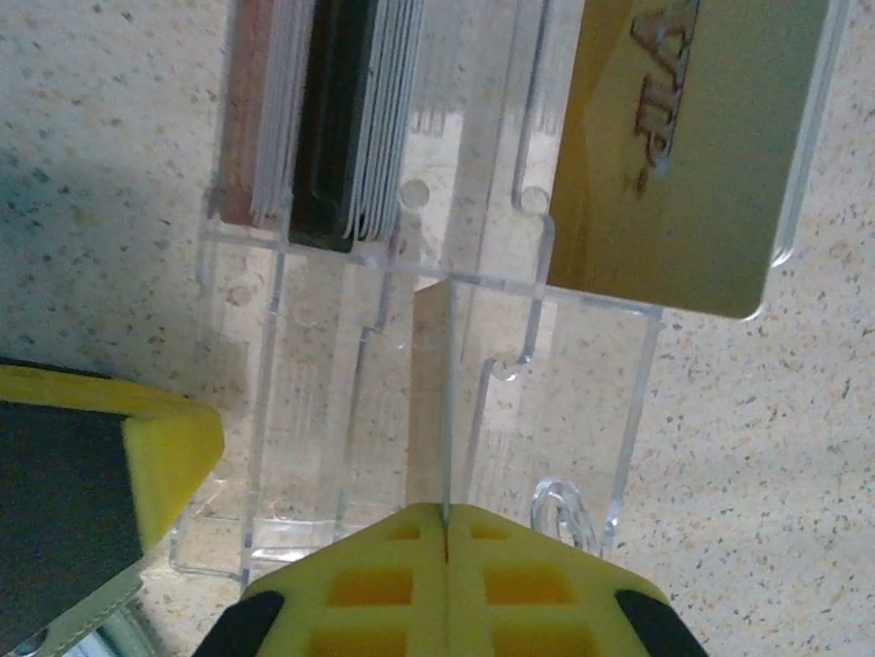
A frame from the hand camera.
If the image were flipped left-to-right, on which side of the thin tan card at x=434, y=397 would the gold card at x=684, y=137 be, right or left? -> Left
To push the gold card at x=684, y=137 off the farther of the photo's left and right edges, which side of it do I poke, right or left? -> Right
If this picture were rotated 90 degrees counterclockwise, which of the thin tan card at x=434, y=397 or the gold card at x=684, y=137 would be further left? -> The gold card
